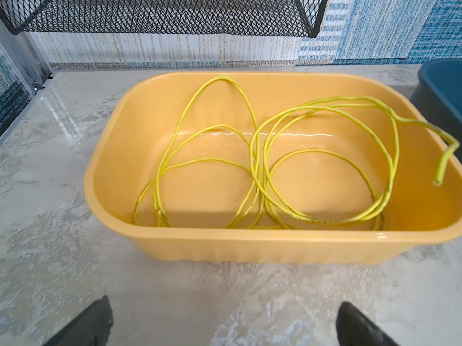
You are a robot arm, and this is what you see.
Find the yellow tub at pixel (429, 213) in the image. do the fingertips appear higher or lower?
lower
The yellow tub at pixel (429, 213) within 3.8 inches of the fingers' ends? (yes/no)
no
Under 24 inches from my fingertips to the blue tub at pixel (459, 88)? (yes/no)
yes
